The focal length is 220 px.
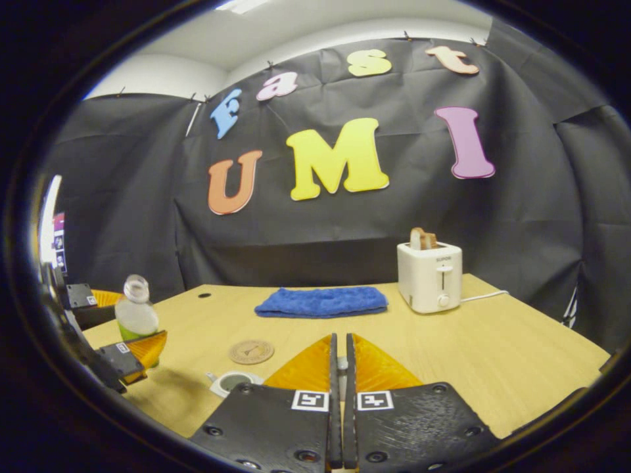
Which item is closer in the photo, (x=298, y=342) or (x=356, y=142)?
(x=298, y=342)

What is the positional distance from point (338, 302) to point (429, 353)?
11.04 inches

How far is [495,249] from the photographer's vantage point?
0.462m

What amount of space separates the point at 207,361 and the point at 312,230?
54.0cm

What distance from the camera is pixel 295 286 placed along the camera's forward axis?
0.747 m

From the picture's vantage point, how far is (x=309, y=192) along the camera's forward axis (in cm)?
71.2

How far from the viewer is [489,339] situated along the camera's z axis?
21.5 cm

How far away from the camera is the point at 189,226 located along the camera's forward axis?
92.2 centimetres

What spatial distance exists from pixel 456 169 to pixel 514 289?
1.581ft

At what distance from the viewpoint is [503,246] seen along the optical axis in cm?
44.5

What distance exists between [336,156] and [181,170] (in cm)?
91.3

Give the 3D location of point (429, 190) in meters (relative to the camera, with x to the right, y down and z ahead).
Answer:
(0.332, -0.157, 0.544)

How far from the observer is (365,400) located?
5.9 cm

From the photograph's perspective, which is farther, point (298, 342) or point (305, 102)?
point (305, 102)

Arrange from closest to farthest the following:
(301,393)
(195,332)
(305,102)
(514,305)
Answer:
(301,393) → (514,305) → (195,332) → (305,102)

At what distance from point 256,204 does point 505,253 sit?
898 mm

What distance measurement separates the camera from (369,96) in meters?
0.618

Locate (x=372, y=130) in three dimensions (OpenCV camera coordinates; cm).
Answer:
(18.0, -41.4, 61.7)

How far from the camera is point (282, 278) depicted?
759 millimetres

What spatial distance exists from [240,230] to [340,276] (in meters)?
0.443

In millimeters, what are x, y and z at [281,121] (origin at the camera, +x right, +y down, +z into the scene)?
(-163, -555, 770)

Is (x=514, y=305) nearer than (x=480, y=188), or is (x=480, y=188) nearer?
(x=514, y=305)

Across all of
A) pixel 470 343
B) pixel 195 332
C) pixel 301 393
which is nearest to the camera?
pixel 301 393
